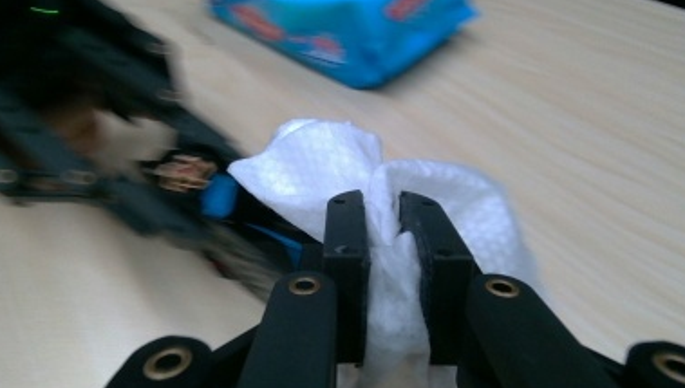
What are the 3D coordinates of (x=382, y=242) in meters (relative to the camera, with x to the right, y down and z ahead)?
(0.009, 0.011, 0.089)

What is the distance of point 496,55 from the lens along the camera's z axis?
0.302 m

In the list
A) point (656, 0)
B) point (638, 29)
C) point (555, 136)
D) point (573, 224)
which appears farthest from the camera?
point (656, 0)

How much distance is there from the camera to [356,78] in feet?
0.882

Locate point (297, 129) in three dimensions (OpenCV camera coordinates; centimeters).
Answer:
(-1.3, -1.9, 11.2)

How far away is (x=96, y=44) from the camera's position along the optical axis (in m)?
0.151

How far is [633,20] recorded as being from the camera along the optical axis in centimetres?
32.9

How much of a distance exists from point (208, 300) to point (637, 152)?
0.251m

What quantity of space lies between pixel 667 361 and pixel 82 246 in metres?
0.230

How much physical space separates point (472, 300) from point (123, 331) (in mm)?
162

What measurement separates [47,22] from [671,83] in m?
0.361

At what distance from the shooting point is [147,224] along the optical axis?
141mm

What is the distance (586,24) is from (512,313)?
0.360 m

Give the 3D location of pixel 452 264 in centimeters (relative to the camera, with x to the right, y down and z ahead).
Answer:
(2.0, 1.3, 7.1)

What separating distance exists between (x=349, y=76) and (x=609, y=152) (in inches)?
6.60

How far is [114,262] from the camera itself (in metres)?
0.192

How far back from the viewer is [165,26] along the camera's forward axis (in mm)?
349

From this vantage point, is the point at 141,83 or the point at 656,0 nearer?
the point at 141,83

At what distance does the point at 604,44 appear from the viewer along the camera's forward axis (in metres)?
0.307

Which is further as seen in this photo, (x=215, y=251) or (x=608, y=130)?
(x=608, y=130)

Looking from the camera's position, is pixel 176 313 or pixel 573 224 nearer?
pixel 176 313

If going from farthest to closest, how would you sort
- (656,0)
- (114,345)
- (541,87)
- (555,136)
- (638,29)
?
1. (656,0)
2. (638,29)
3. (541,87)
4. (555,136)
5. (114,345)

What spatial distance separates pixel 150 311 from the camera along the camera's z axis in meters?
0.175
